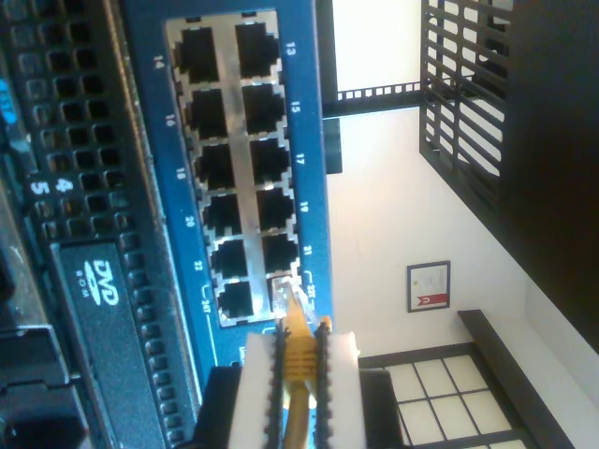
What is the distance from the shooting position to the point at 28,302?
14.1cm

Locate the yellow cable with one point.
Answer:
(299,354)

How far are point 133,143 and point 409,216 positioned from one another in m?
3.720

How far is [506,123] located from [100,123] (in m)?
0.324

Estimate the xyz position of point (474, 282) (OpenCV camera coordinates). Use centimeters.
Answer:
(118.5, 41.9, 402.7)

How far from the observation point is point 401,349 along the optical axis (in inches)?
164.06

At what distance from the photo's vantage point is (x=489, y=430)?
355.8 centimetres

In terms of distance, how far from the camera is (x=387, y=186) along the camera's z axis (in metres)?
3.665

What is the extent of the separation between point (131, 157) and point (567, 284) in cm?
28.9

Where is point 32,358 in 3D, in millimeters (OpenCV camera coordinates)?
(-73, 36, 153)

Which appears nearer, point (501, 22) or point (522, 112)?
point (522, 112)

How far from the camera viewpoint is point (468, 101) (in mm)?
456

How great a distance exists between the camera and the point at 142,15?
0.127 m

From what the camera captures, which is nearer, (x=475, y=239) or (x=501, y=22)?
(x=501, y=22)

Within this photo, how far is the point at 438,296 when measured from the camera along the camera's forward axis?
4049mm

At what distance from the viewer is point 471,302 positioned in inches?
161.18

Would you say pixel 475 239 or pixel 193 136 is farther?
pixel 475 239

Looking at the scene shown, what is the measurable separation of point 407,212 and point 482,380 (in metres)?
1.232
